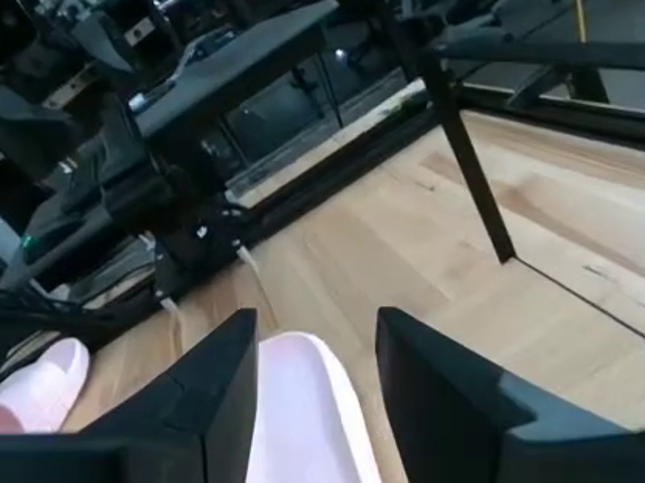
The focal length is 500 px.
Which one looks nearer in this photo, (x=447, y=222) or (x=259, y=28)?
(x=447, y=222)

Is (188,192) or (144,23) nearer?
(144,23)

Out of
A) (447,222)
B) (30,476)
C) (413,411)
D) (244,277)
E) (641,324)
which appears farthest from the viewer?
(244,277)

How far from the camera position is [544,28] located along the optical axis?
125.66 inches

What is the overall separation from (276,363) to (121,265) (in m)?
0.59

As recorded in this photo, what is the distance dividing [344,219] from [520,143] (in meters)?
0.18

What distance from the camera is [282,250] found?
56.1cm

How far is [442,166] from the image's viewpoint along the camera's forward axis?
0.53 meters

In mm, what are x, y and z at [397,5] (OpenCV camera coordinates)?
(455, -1459, 3154)

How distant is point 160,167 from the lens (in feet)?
1.77

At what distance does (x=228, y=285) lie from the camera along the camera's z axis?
21.88 inches

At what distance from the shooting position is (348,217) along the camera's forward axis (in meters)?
0.55

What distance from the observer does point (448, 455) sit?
7.4 centimetres

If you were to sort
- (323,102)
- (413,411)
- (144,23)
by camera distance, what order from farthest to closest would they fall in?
(323,102)
(144,23)
(413,411)

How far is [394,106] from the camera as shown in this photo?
2.435 feet

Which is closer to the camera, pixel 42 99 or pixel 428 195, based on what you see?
pixel 42 99

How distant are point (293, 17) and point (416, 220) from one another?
0.69 meters

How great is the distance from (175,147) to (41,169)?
1.840 ft

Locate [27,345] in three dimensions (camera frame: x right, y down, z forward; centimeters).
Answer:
(-43.6, 15.5, 69.9)

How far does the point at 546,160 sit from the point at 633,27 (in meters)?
2.74

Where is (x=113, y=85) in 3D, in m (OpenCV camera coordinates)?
(-0.131, -0.098, 0.304)

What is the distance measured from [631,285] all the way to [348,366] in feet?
0.60

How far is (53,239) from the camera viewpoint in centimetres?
84.8
